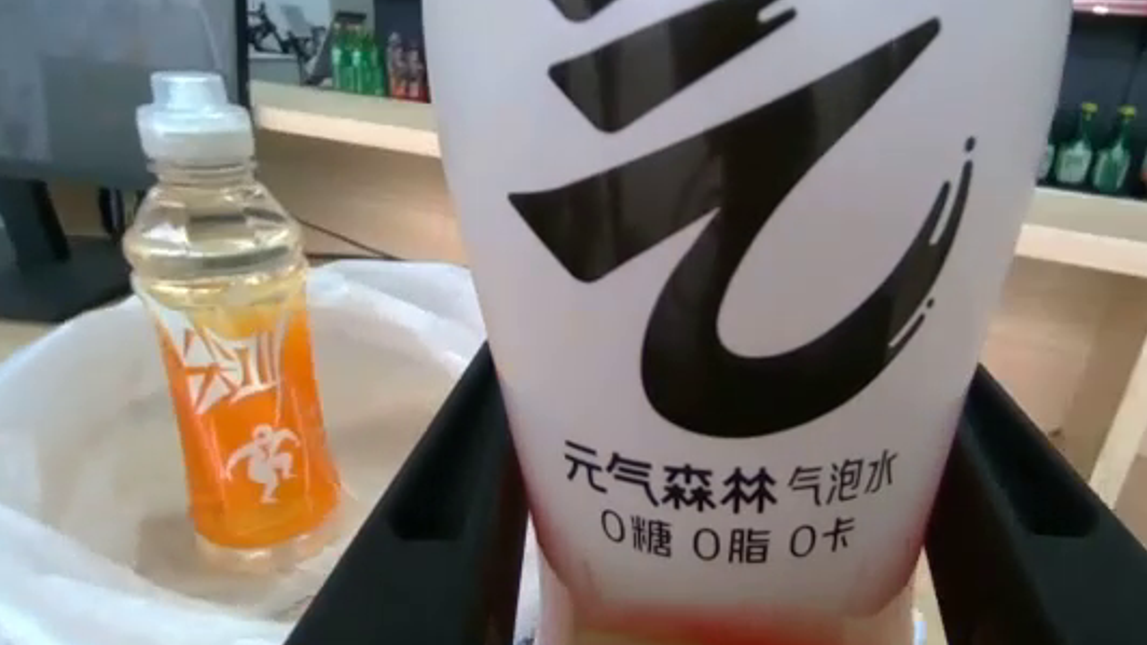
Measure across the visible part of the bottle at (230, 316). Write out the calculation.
Actual size ≈ 23.4 cm
Edges: (170, 74), (291, 562)
Size in pixels = √((291 - 170)² + (562 - 74)²) = 503 px
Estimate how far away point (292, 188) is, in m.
0.748
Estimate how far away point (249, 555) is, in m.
0.352
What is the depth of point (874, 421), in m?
0.076
